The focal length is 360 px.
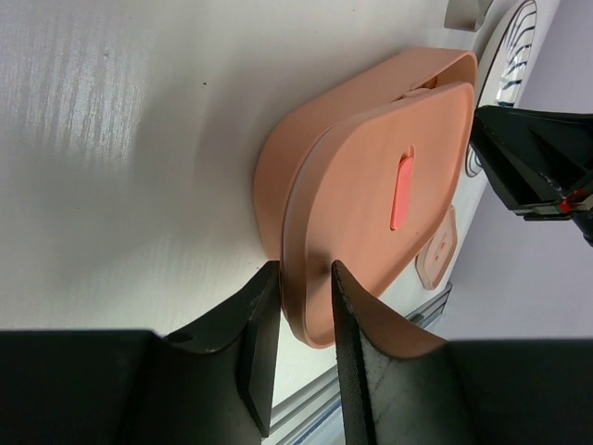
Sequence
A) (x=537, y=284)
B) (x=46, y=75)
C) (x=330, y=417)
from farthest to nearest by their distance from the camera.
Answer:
1. (x=537, y=284)
2. (x=330, y=417)
3. (x=46, y=75)

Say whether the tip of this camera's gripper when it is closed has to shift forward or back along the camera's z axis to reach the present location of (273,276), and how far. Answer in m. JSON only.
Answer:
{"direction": "back", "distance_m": 0.024}

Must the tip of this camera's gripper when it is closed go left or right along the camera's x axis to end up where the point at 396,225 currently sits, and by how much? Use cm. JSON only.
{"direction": "right", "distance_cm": 4.9}

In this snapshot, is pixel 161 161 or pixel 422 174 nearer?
pixel 161 161

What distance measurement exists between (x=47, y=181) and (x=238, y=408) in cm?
8.7

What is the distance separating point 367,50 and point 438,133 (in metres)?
0.066

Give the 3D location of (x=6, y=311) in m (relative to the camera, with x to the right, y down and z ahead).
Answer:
(-0.089, 0.027, 0.108)

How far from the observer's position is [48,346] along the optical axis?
0.034 meters

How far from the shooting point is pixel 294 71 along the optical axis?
0.553 ft

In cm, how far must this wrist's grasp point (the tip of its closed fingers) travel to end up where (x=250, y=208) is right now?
4.8

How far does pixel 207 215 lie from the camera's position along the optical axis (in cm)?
15.8

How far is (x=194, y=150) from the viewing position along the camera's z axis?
14.1 cm

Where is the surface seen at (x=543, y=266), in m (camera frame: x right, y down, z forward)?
(0.458, 0.082, 0.677)

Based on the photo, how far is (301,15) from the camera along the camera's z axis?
159 millimetres

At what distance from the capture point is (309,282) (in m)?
0.130

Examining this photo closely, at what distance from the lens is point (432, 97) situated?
0.544 feet

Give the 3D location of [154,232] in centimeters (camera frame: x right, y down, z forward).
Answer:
(-5.7, 0.4, 14.0)

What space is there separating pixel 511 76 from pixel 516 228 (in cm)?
32.8

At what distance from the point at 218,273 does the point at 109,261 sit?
2.23 inches

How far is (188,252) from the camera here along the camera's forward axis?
0.158 metres

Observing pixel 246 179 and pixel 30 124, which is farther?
pixel 246 179

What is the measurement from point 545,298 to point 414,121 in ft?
2.259

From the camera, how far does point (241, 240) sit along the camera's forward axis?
0.183 metres

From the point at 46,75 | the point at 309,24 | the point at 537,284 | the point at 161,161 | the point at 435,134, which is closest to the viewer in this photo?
the point at 46,75

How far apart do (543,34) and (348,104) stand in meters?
0.641

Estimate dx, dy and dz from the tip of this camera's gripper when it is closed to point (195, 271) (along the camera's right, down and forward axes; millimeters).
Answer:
(-49, 3, 15)

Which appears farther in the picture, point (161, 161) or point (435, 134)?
point (435, 134)
